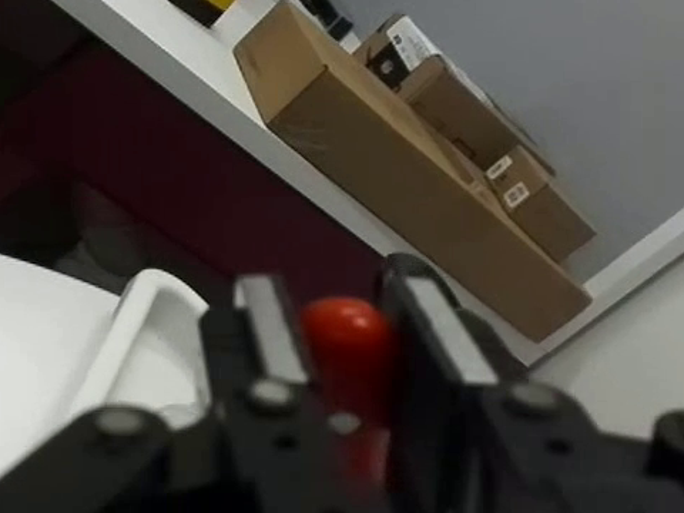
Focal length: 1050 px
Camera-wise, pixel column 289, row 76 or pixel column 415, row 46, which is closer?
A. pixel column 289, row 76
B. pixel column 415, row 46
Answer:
A. pixel column 289, row 76
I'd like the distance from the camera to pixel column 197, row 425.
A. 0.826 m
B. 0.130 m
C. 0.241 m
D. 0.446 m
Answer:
B. 0.130 m
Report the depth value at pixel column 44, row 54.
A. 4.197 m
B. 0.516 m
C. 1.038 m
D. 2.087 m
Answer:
C. 1.038 m
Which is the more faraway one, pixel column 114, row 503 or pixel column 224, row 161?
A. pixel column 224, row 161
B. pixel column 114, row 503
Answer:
A. pixel column 224, row 161
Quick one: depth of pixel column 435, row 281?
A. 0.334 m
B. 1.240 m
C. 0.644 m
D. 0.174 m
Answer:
D. 0.174 m
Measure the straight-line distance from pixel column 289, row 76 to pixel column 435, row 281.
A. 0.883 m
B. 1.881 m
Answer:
A. 0.883 m
